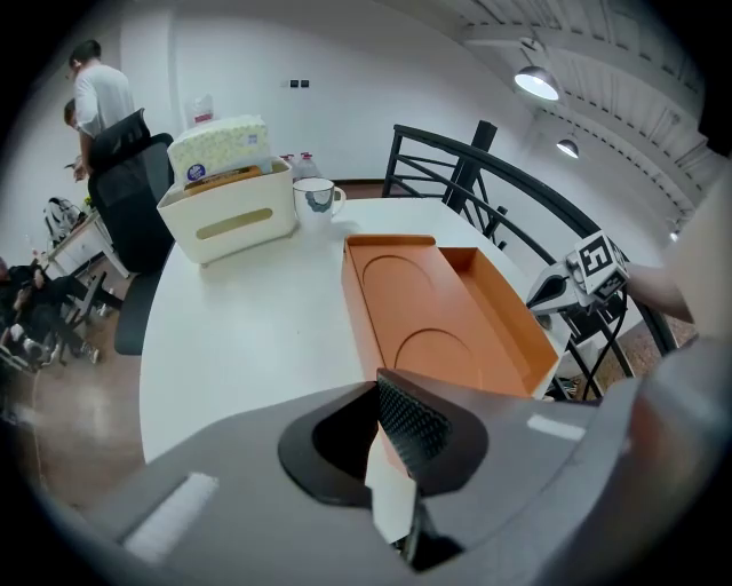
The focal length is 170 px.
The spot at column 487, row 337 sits 15.7 centimetres from the camera.
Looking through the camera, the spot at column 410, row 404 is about 6.7 centimetres away.
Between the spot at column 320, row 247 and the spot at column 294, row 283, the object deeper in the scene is the spot at column 320, row 247.
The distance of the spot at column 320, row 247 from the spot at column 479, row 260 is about 29.8 centimetres.
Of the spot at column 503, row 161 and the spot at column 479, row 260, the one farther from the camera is the spot at column 503, row 161.
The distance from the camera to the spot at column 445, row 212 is 49.7 centimetres.
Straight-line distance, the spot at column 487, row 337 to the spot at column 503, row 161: 82.4 centimetres.
